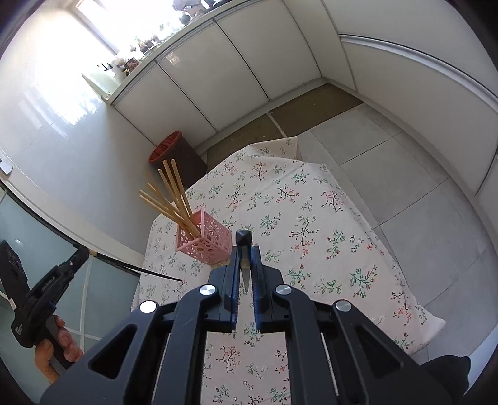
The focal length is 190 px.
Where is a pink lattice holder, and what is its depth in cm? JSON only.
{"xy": [211, 248], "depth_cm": 36.7}
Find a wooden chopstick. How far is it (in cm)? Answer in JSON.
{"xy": [187, 206], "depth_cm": 36.3}
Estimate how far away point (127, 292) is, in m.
0.498
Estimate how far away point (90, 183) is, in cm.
62.2
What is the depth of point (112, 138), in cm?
83.5
